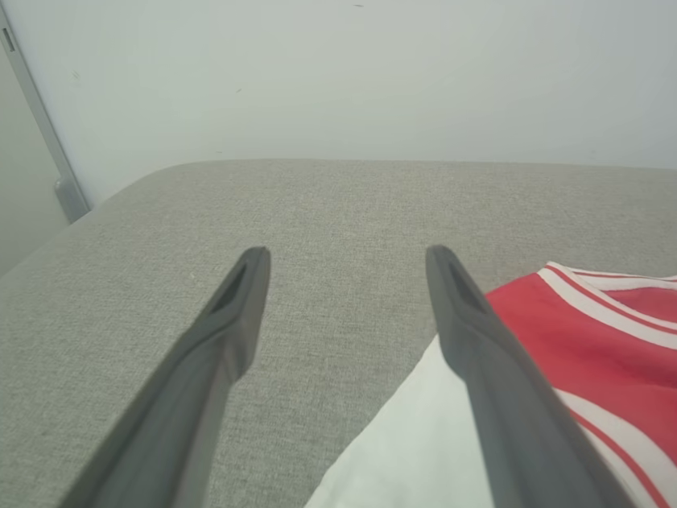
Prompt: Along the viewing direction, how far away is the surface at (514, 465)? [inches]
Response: 2.3 inches

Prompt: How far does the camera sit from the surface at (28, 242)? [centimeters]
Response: 74.6 centimeters

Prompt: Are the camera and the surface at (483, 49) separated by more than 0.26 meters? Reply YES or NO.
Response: YES

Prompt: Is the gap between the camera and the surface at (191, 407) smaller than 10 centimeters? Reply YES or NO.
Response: YES

